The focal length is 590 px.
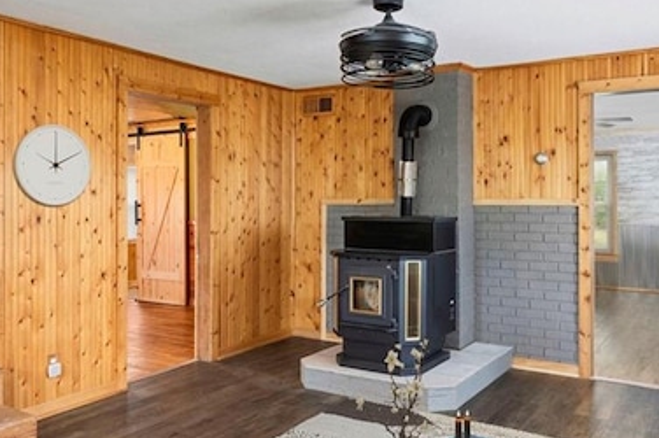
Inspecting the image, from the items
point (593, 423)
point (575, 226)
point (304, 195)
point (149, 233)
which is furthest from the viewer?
point (149, 233)

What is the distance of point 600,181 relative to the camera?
9.39 metres

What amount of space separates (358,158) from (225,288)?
1.80 meters

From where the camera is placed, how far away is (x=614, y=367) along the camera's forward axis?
506 cm

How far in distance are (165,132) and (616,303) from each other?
665 cm

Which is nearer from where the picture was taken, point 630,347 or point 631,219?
point 630,347

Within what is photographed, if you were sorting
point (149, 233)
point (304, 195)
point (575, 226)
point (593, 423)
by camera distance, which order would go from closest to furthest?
point (593, 423) → point (575, 226) → point (304, 195) → point (149, 233)

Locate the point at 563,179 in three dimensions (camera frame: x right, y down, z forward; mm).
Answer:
(1971, -333, 4858)

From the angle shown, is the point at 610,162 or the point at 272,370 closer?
the point at 272,370

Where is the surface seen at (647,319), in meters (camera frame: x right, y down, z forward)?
(3.82, 1.21, 6.93)

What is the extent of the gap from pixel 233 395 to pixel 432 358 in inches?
60.1

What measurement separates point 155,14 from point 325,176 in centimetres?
277

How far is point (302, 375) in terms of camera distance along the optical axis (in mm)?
4772

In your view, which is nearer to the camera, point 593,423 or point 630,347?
point 593,423

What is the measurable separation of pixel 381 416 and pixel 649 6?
3.08m

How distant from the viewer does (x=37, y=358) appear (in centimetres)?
409

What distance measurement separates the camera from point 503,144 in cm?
514

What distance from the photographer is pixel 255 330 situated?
597 centimetres

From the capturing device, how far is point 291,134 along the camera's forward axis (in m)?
6.33

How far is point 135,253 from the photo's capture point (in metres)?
9.12

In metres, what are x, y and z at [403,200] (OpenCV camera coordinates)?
(0.66, -0.16, 5.15)

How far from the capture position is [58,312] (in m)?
4.22

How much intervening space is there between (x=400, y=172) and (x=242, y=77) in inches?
70.1
